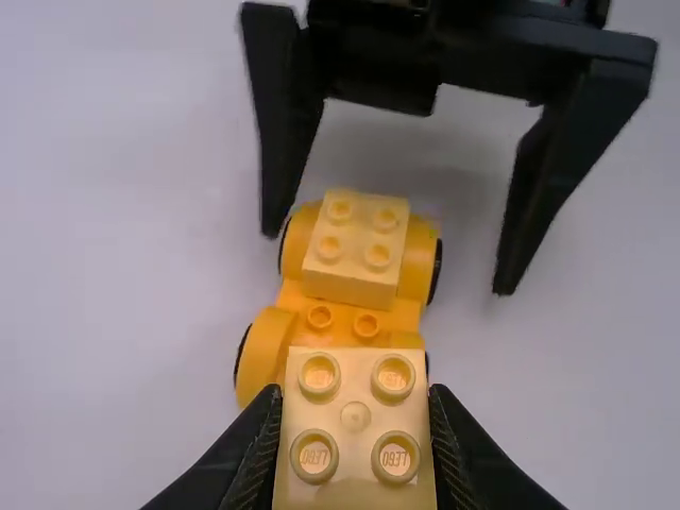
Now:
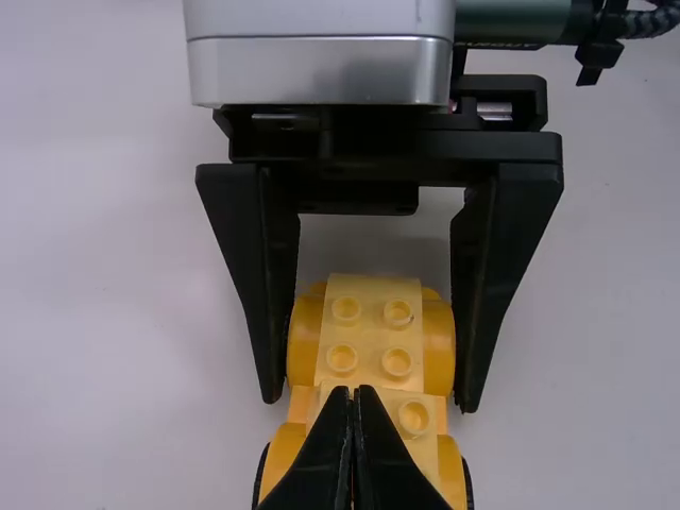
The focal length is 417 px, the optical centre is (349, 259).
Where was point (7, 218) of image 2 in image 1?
[78, 133]
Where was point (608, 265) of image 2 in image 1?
[636, 219]
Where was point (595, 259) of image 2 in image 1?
[624, 213]
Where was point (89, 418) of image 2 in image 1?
[154, 304]
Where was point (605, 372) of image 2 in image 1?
[625, 308]
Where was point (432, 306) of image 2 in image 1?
moved
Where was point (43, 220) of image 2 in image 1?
[110, 137]
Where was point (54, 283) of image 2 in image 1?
[121, 191]
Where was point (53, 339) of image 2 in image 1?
[121, 237]
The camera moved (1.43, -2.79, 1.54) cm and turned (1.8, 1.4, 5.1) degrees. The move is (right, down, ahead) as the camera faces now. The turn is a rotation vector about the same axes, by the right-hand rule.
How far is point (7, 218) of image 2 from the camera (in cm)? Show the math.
Same point in image 1: (78, 133)
Lens distortion: small
With the camera's turn undone = (78, 133) rotated by (-1.8, -1.4, -5.1) degrees = (56, 170)
Shift in x = 56 − 7 = 49 px
Pixels from centre = 56 − 349 = -293 px
Depth = (focal length × move right − pixels from centre × move ahead) / shift = (417 × 1.43 − (-293) × 1.54) / 49 = (596.31 − (-451.22)) / 49 = 1047.53 / 49 = 21.4 cm
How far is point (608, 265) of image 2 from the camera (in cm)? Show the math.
Same point in image 1: (636, 219)
Lens distortion: small
With the camera's turn undone = (636, 219) rotated by (-1.8, -1.4, -5.1) degrees = (616, 208)
Shift in y = 208 − 265 = -57 px
Pixels from centre = 208 − 259 = -51 px
Depth = (focal length × move down − pixels from centre × move ahead) / shift = (417 × (-2.79) − (-51) × 1.54) / (-57) = (-1163.43 − (-78.54)) / (-57) = -1084.89 / (-57) = 19.0 cm
